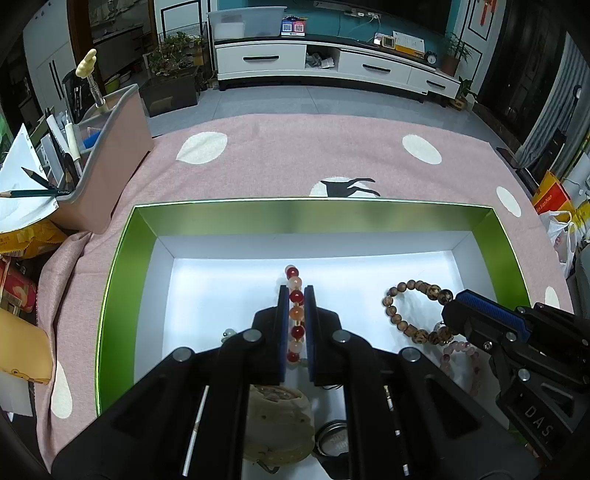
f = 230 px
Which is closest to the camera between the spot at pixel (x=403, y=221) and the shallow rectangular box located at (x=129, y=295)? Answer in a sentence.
Of the spot at pixel (x=403, y=221) and the shallow rectangular box located at (x=129, y=295), the one in front from the camera's view is the shallow rectangular box located at (x=129, y=295).
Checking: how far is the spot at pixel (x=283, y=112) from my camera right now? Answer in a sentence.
The estimated depth of the spot at pixel (x=283, y=112) from the camera is 118.6 cm.
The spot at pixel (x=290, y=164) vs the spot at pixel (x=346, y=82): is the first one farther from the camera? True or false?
false
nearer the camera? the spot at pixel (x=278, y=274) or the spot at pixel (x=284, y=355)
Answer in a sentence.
Looking at the spot at pixel (x=278, y=274) and the spot at pixel (x=284, y=355), the camera sits closer to the spot at pixel (x=284, y=355).
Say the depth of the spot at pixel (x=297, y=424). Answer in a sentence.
Measured from the camera, the spot at pixel (x=297, y=424) is 8.9 cm away.
